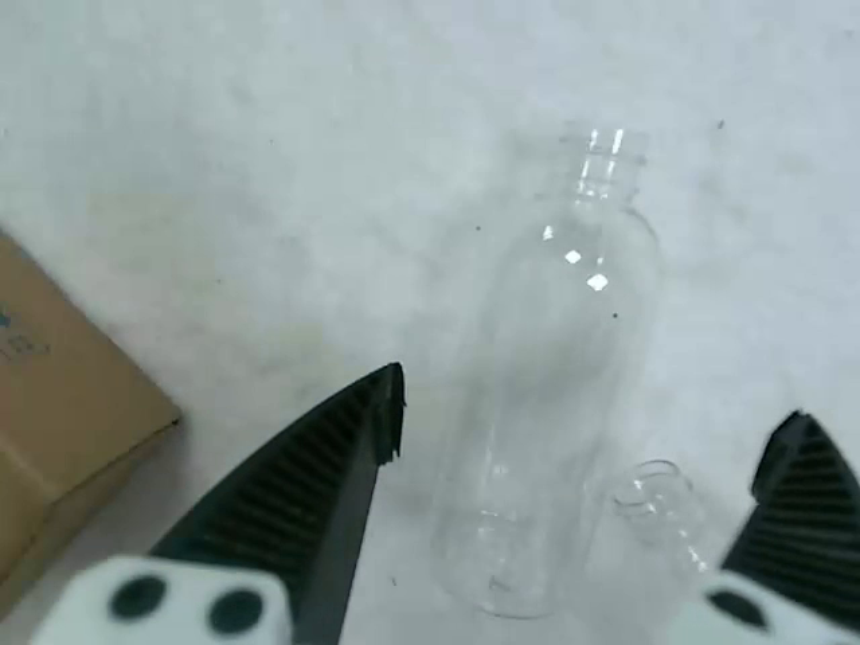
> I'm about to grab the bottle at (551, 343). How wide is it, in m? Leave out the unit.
0.044
